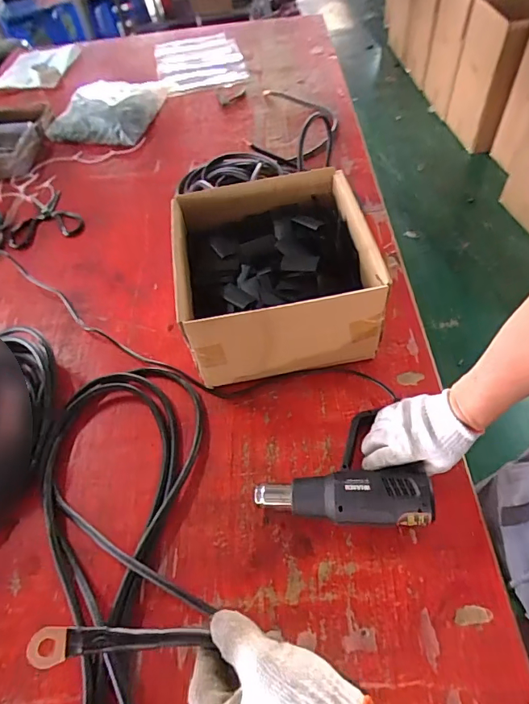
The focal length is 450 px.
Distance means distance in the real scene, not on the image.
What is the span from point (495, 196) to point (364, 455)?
192.2 cm

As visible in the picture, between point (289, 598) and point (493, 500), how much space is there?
0.312 meters

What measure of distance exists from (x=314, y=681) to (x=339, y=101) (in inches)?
56.04

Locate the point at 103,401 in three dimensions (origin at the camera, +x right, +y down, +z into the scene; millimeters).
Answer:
(-272, 84, 765)

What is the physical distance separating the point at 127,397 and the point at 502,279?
63.33 inches

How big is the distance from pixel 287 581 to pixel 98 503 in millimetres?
300

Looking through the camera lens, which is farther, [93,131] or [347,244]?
[93,131]

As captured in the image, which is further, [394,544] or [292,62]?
[292,62]

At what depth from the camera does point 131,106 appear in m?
1.182

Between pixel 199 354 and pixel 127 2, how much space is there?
96.62 inches

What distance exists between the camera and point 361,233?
727 mm

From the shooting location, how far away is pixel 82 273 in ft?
3.137

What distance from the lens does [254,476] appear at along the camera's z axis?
2.248 ft

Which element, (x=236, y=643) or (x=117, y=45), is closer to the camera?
(x=236, y=643)

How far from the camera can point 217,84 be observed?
4.247 feet

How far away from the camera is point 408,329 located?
0.821 meters

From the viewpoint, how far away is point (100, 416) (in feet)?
2.475

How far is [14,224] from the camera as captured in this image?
1.026m

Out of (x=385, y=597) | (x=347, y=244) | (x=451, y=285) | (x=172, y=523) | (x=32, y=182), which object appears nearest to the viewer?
(x=385, y=597)

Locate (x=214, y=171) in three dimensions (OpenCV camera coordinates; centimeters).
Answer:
(-11.7, -41.9, 104.7)

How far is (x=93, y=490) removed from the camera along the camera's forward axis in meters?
0.689

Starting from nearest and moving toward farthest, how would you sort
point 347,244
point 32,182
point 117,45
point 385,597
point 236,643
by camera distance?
point 236,643 < point 385,597 < point 347,244 < point 32,182 < point 117,45

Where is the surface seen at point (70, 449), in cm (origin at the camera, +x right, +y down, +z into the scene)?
(-31.1, 15.7, 72.4)
